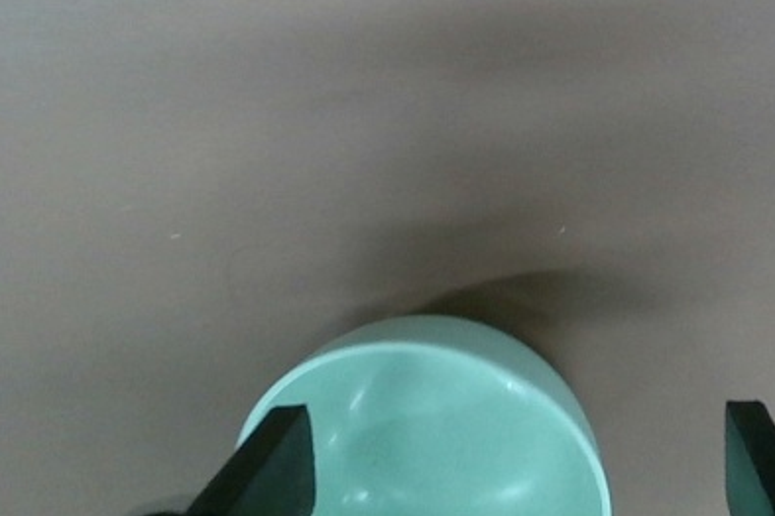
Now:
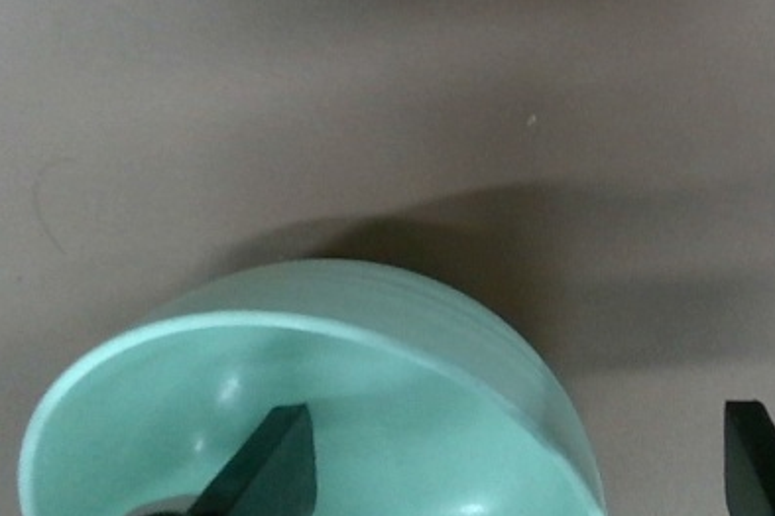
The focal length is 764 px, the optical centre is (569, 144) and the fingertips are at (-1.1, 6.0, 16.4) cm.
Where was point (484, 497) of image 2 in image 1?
[521, 479]
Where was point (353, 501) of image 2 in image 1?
[422, 493]
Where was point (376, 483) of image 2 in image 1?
[441, 476]
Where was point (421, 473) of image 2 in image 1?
[473, 469]
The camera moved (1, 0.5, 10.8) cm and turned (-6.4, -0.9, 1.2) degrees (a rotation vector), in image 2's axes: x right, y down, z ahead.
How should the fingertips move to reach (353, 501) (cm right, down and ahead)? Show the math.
In image 1: (422, 493)
Lens distortion: small
Without the rotation = (422, 493) rotated by (6.4, 0.9, -1.2) degrees = (447, 396)
Disparity in y = 396 - 501 = -105 px
Pixels from centre = 396 - 144 = 252 px
Depth = (focal length * move down - pixels from centre * move ahead) / disparity = (764 * 0.5 - 252 * 10.8) / (-105) = (382 - 2721.6) / (-105) = -2339.6 / (-105) = 22.3 cm
Right of the camera = (x - centre x) * depth / focal length = (353 - 569) * 22.3 / 764 = -6.3 cm
Down from the camera = (y - centre y) * depth / focal length = (501 - 144) * 22.3 / 764 = 10.4 cm
From the fingertips = (right, down, depth) - fingertips = (-6.3, 10.4, 22.3) - (-1.1, 6.0, 16.4) = (-5.2, 4.4, 5.9) cm
If I closed now, would that point be between the fingertips? no
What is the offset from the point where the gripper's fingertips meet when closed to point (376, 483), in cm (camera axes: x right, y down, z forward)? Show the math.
In image 1: (441, 476)
Lens distortion: small
Without the rotation = (441, 476) rotated by (6.4, 0.9, -1.2) degrees = (464, 381)
Disparity in y = 381 - 483 = -102 px
Pixels from centre = 381 - 144 = 237 px
Depth = (focal length * move down - pixels from centre * move ahead) / disparity = (764 * 0.5 - 237 * 10.8) / (-102) = (382 - 2559.6) / (-102) = -2177.6 / (-102) = 21.3 cm
Right of the camera = (x - centre x) * depth / focal length = (376 - 569) * 21.3 / 764 = -5.4 cm
Down from the camera = (y - centre y) * depth / focal length = (483 - 144) * 21.3 / 764 = 9.5 cm
From the fingertips = (right, down, depth) - fingertips = (-5.4, 9.5, 21.3) - (-1.1, 6.0, 16.4) = (-4.3, 3.5, 4.9) cm
If I closed now, would that point be between the fingertips? no
